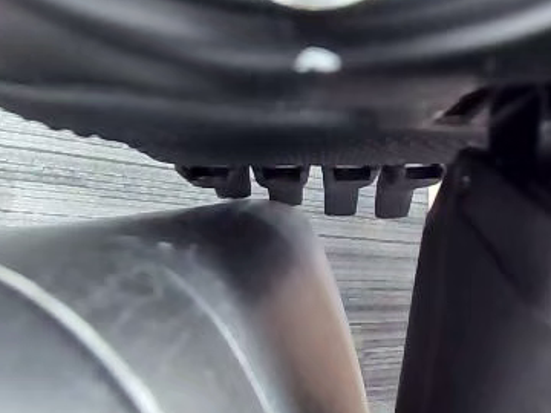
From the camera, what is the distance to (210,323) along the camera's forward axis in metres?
0.07

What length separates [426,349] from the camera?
62 mm

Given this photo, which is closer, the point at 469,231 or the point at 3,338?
the point at 469,231

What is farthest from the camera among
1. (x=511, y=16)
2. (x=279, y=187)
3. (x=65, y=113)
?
(x=279, y=187)

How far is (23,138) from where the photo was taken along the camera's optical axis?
0.48 metres

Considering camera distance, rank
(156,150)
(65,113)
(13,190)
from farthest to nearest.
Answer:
(13,190)
(156,150)
(65,113)

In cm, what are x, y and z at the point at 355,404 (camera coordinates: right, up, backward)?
(1.7, -4.1, -9.2)

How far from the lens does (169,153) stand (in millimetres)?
93

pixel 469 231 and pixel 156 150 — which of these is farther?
pixel 156 150

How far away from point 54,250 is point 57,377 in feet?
0.08

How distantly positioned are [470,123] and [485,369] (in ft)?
0.12

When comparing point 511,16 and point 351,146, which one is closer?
point 511,16

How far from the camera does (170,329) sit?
6.4cm

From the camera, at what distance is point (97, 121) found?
0.227 feet

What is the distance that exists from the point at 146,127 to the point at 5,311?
3.1cm

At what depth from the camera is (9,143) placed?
18.67 inches

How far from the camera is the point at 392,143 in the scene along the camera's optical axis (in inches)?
3.19

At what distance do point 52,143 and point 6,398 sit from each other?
0.45 metres

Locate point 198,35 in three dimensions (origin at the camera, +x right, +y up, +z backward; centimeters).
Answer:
(-0.8, 1.8, -5.0)

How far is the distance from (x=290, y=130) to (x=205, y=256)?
2.8cm

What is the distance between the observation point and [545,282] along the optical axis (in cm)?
4.5

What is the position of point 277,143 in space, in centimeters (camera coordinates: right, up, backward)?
(0.1, 1.1, -8.1)

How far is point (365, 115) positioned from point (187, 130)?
2.7 centimetres
